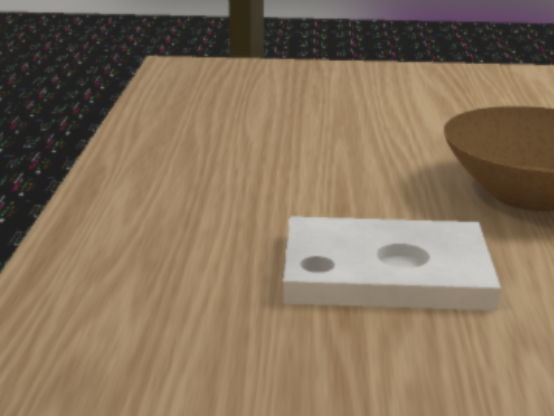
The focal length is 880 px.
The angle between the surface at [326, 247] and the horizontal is 0 deg.
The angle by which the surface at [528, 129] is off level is 52 deg.
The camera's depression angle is 24 deg.
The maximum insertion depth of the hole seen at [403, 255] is 1 centimeter.
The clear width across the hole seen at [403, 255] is 4 centimeters.
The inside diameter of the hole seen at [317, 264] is 2 centimeters.
